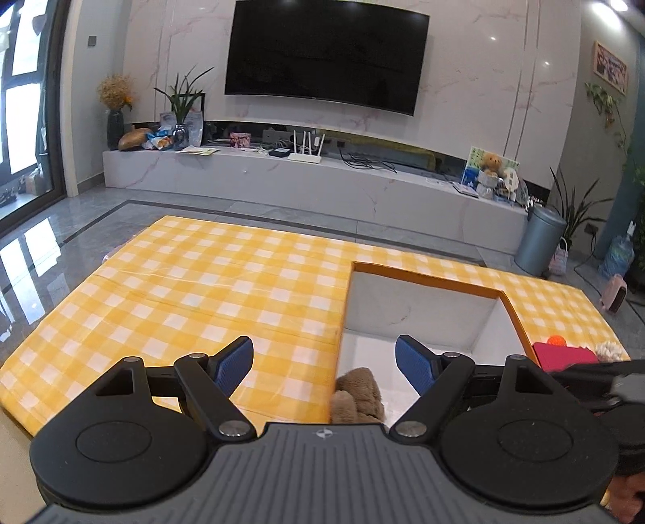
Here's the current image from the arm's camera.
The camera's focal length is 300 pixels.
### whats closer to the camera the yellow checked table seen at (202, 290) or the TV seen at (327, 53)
Should be the yellow checked table.

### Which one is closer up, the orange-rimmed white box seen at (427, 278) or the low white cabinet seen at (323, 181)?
The orange-rimmed white box, by the look of it.

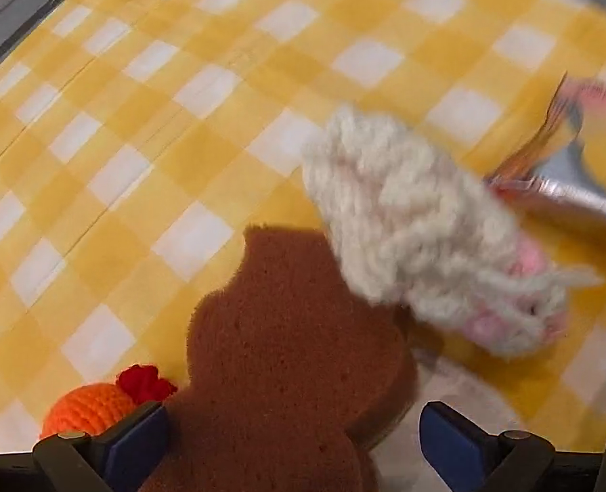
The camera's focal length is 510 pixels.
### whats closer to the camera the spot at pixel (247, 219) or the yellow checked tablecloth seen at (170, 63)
Should be the spot at pixel (247, 219).

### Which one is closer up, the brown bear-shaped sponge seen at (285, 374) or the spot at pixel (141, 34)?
The brown bear-shaped sponge seen at (285, 374), by the look of it.

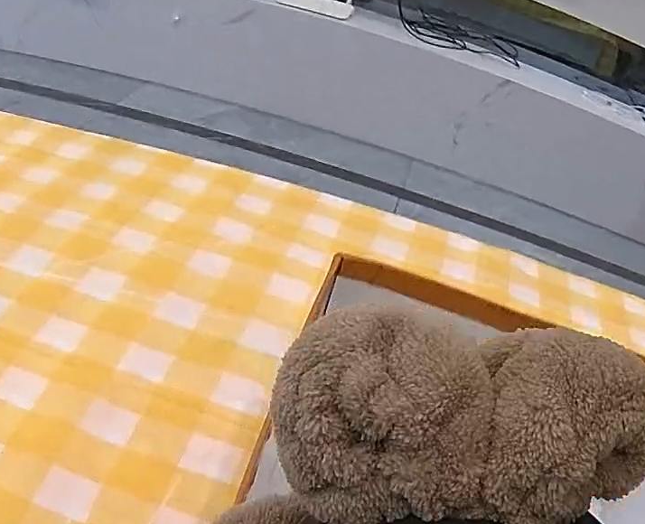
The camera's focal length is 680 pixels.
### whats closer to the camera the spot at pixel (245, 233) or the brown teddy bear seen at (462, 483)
Should be the brown teddy bear seen at (462, 483).

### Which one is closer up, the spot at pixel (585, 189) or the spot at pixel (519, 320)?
The spot at pixel (519, 320), by the look of it.

